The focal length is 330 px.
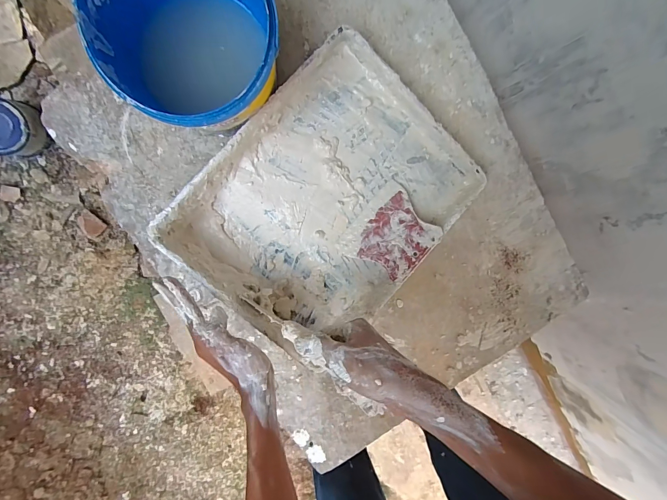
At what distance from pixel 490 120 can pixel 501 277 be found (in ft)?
0.800

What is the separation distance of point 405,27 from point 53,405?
152.6cm

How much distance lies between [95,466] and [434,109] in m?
1.579

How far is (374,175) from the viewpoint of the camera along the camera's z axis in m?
0.461

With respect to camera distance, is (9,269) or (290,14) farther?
(9,269)

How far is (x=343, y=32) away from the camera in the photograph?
405mm

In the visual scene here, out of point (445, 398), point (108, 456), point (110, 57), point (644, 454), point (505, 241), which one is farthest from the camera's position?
point (108, 456)

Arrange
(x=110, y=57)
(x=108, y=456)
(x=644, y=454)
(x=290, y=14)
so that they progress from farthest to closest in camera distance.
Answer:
(x=108, y=456), (x=644, y=454), (x=290, y=14), (x=110, y=57)

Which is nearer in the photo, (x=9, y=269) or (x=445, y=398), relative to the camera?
(x=445, y=398)

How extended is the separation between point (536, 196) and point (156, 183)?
572 mm

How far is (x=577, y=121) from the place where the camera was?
0.484 meters

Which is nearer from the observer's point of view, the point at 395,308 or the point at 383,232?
the point at 383,232

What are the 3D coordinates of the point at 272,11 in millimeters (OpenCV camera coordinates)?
(-54, -210, 290)

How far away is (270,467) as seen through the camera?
320 mm

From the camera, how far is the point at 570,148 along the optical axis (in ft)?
1.703

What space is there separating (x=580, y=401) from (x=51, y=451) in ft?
5.668

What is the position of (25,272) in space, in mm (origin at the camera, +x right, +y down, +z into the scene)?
(-1006, 74, 1073)

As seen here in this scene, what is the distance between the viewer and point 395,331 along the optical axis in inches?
20.59

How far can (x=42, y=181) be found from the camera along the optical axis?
1.045 m

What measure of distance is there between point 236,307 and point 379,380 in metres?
0.212

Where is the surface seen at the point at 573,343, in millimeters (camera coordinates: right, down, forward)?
(587, 230, 804)

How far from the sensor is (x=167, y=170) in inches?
17.83

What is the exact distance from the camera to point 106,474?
119.0cm
